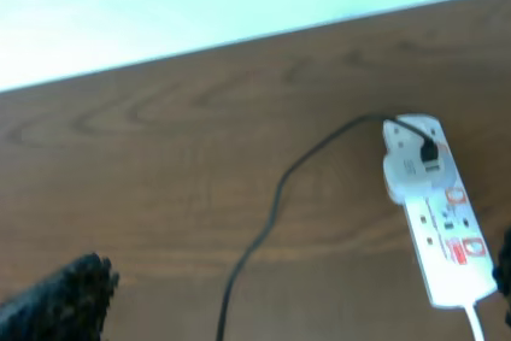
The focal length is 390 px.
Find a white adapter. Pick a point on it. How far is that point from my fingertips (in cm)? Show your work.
Where the fingertips would meet: pixel (287, 275), depth ≈ 9.5 cm
White adapter: pixel (424, 183), depth ≈ 38.2 cm
Ahead = object depth - fingertip depth = 38.2 - 9.5 = 28.7 cm
Right of the fingertips ≈ 13.4 cm
Down from the fingertips ≈ 1.6 cm
Straight-line distance = √(ahead² + right² + down²) = √(28.7² + 13.4² + 1.6²) = 31.7 cm
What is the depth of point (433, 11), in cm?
57.6
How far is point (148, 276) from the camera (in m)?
0.448
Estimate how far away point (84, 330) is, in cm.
8.5
